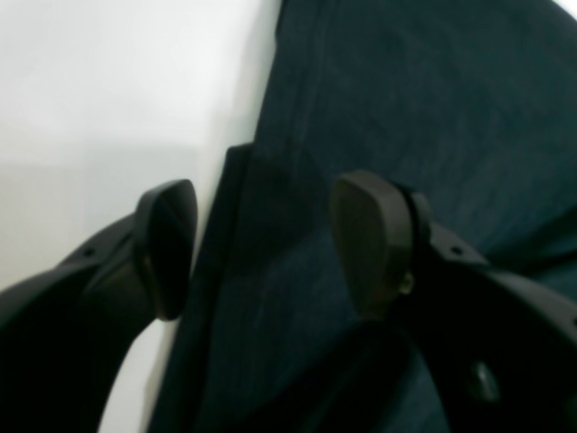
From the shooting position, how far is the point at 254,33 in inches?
4.91

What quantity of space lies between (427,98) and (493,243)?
79 mm

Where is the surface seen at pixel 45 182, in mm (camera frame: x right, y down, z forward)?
(-75, -10, 98)

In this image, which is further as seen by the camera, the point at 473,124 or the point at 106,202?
the point at 473,124

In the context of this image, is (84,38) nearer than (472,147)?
Yes

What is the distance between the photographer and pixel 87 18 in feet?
0.34

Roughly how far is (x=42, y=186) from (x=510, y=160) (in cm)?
21.9

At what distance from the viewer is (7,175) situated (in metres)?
0.10

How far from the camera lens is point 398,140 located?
0.16 m

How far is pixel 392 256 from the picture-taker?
3.15 inches

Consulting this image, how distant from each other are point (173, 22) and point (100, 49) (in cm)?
2.6

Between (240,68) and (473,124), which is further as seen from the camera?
(473,124)

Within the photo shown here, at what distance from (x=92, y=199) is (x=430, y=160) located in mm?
154

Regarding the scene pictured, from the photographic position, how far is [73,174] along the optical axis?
0.331 ft

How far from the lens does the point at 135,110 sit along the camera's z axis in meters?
0.11

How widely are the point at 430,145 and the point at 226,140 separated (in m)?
0.11

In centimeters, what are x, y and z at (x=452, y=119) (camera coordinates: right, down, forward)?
(8.5, -5.0, 17.3)

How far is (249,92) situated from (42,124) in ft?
0.23

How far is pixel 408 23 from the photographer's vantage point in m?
0.16

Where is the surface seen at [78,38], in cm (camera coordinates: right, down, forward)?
(-6.8, -5.8, 10.4)

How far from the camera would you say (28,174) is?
3.81 inches
